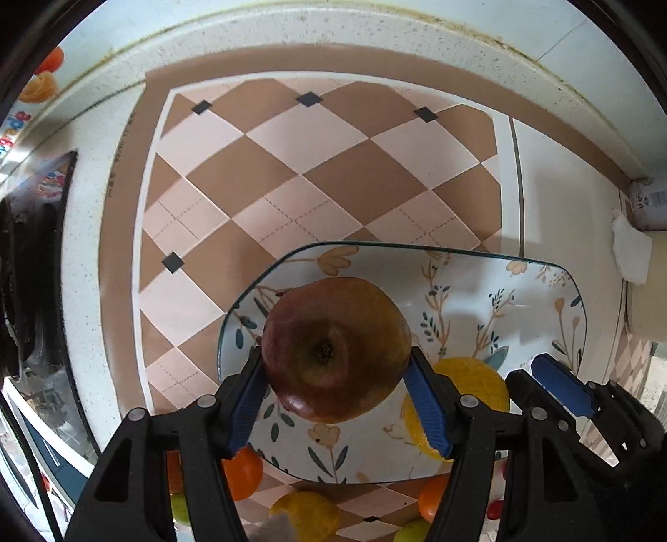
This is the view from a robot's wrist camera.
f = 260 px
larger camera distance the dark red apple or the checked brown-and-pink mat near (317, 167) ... The checked brown-and-pink mat.
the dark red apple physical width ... 0.059 m.
